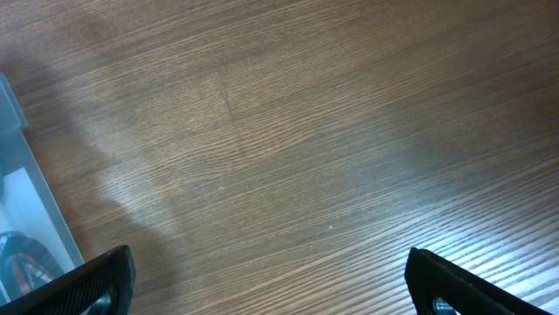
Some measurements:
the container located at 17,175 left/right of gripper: left
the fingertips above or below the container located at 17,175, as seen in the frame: below
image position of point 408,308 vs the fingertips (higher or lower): lower
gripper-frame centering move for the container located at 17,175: left: 0.26 m, down: 0.06 m
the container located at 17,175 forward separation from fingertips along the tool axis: 0.18 m
